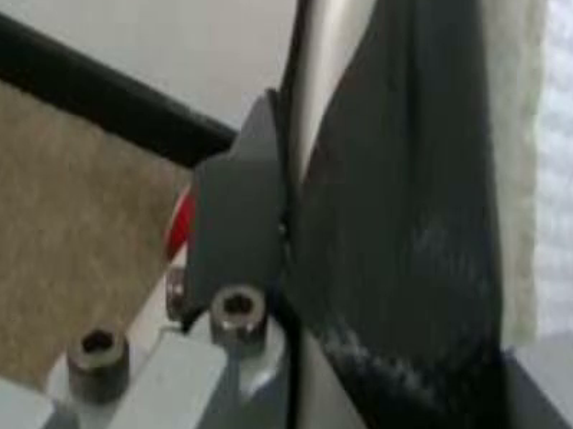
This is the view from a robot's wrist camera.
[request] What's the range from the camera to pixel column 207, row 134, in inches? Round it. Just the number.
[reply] 23
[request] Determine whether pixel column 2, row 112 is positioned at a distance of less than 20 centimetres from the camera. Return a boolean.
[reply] false
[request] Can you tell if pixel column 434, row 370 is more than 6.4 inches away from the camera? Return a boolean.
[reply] false
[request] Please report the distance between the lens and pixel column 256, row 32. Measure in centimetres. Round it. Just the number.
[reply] 52
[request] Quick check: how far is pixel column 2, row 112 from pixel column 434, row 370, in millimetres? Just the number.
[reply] 514
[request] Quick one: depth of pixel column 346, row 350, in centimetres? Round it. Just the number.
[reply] 9
